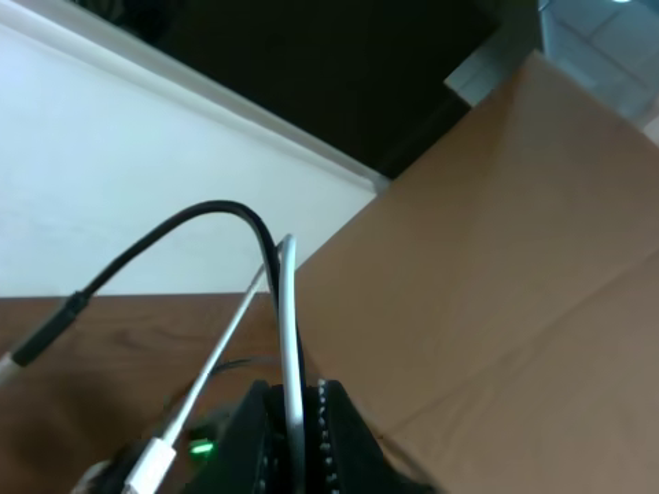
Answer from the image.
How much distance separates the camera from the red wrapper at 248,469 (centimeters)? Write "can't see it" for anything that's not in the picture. can't see it
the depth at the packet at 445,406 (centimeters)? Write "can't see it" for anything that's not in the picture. can't see it
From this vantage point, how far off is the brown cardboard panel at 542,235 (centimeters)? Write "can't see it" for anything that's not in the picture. 86.0 centimeters
